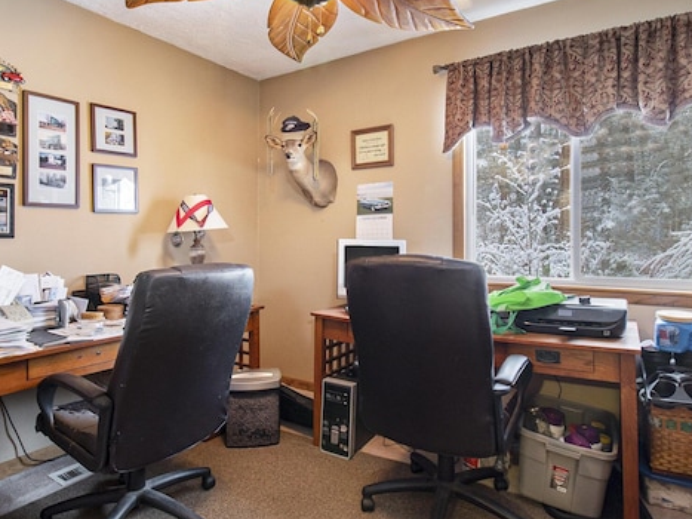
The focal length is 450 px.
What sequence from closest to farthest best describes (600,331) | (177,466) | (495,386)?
(495,386), (600,331), (177,466)

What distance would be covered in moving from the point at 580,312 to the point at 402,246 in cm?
108

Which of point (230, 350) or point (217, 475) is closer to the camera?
point (230, 350)

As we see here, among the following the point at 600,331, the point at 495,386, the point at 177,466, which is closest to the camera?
the point at 495,386

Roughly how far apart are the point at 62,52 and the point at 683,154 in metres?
3.23

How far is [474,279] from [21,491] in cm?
222

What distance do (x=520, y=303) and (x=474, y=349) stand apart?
620mm

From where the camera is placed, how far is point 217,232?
3.27 m

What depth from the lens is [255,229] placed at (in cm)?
357

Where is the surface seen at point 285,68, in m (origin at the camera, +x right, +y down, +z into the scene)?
(-0.46, -1.44, 3.35)

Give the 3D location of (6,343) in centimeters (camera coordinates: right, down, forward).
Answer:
(-126, 31, 162)

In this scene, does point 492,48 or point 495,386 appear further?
point 492,48

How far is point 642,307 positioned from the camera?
229cm

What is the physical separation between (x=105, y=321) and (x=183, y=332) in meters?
0.84

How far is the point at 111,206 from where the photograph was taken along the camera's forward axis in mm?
2582

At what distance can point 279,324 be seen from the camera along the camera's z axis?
3.50 metres

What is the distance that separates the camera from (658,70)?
2147 mm

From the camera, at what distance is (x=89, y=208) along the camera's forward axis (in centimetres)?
248

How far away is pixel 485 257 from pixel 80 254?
7.69ft

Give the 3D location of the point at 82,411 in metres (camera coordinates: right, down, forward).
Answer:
(-1.09, 0.63, 1.81)

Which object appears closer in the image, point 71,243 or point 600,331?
point 600,331

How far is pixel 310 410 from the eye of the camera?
2712 mm

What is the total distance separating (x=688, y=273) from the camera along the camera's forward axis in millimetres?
2254
